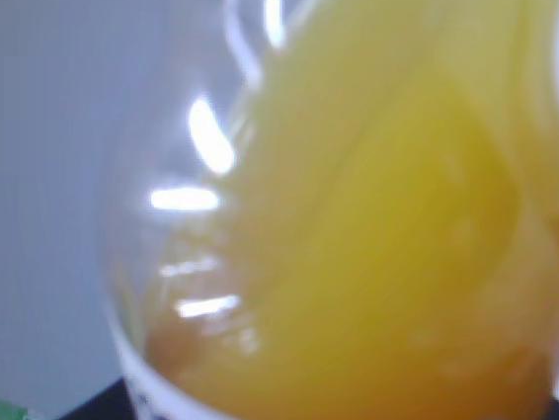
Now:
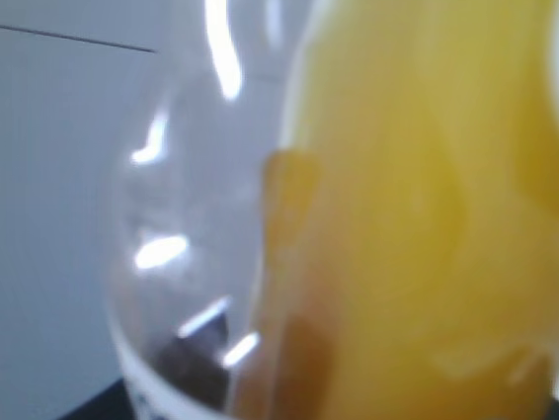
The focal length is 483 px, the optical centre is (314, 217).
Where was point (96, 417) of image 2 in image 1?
on the gripper
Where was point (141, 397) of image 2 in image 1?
on the gripper
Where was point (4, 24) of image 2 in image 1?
out of view
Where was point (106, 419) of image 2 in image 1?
on the gripper
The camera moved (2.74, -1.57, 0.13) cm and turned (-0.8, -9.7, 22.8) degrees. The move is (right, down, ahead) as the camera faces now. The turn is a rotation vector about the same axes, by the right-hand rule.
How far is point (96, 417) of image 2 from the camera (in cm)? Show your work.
Match in image 1: it moves with the camera, so can't triangulate
Depth: about 7.3 cm
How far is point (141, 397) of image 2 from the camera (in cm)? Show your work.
Match in image 1: it moves with the camera, so can't triangulate
Depth: about 7.9 cm
